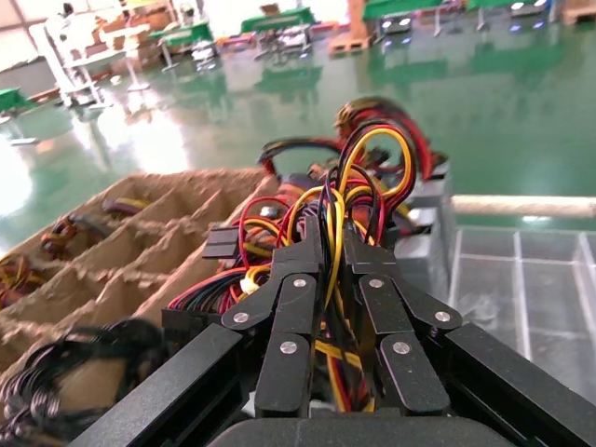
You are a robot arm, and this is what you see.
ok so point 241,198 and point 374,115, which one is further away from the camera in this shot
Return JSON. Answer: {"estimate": "point 241,198"}
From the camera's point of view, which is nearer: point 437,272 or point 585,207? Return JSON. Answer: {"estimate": "point 437,272"}
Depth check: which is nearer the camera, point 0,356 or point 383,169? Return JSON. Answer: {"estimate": "point 0,356"}
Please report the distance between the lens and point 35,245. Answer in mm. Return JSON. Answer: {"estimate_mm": 501}
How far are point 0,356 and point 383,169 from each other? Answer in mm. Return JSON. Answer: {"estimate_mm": 454}
